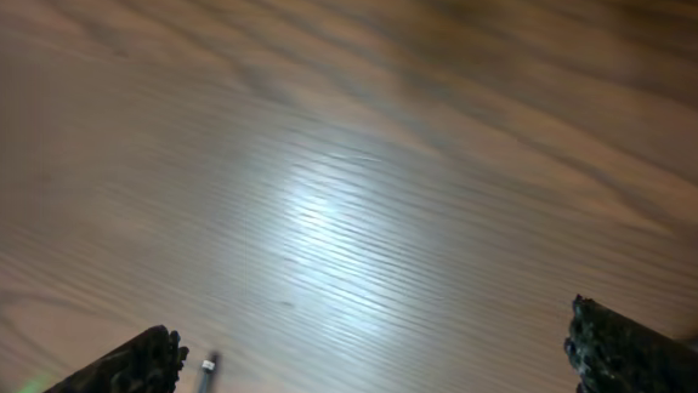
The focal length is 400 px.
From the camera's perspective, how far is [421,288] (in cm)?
20.7

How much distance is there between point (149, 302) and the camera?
25.7 cm

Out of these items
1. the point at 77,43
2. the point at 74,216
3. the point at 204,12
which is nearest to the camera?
the point at 204,12

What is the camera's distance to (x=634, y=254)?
17.5 cm

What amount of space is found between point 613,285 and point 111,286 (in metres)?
0.29

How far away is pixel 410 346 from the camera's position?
0.22 meters

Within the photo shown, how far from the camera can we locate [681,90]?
149mm

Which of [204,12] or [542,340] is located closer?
[204,12]

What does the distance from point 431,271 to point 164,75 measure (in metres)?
0.17

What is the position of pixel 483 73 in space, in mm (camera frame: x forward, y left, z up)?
(163, -56, 51)

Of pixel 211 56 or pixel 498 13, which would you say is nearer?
pixel 498 13

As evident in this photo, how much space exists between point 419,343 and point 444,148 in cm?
11.3

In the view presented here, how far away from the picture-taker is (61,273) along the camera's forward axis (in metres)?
0.27

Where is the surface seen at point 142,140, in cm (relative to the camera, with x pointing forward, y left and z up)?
(21.3, 11.0, 3.0)

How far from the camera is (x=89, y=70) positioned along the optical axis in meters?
0.20

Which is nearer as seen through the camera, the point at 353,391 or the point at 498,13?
the point at 498,13

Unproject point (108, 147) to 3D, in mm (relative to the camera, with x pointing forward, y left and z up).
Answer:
(220, 133, 27)

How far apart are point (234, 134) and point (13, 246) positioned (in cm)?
19.3

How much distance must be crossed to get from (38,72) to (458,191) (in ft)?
0.74

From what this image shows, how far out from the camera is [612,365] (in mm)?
70

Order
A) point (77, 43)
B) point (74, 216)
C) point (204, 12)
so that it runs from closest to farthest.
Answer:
point (204, 12) < point (77, 43) < point (74, 216)

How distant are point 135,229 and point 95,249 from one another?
0.125 ft

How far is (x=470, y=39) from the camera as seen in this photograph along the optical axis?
0.16 metres
